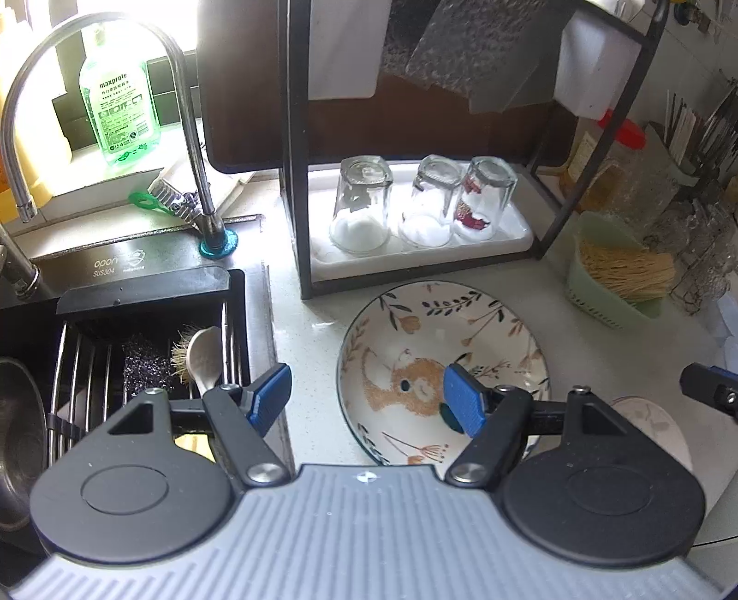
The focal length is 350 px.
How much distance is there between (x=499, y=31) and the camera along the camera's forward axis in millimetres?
165

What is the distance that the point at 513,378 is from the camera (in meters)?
0.290

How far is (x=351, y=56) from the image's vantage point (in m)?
0.160

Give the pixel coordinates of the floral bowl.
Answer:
(438, 368)

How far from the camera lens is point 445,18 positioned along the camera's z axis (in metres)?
0.155

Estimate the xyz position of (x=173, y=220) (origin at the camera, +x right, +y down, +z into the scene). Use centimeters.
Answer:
(-23.5, -8.4, 36.3)

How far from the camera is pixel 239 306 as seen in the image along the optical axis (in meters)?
0.318

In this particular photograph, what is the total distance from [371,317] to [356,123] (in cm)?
16.9

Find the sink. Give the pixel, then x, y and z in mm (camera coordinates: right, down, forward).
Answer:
(139, 333), at (-258, 47, 326)

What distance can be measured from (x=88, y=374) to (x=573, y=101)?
1.938 ft

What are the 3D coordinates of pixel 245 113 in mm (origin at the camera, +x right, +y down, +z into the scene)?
(-102, -146, 246)

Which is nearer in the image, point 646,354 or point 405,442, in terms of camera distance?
point 405,442

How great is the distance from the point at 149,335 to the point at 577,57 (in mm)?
500

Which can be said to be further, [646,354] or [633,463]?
[646,354]

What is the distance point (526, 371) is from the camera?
0.941 feet

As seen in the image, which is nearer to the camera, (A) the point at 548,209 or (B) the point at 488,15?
(B) the point at 488,15

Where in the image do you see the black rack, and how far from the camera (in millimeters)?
(295,153), 193 millimeters

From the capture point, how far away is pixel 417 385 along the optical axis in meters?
0.281

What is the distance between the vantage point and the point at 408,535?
45mm

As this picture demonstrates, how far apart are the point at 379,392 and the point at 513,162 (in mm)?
298
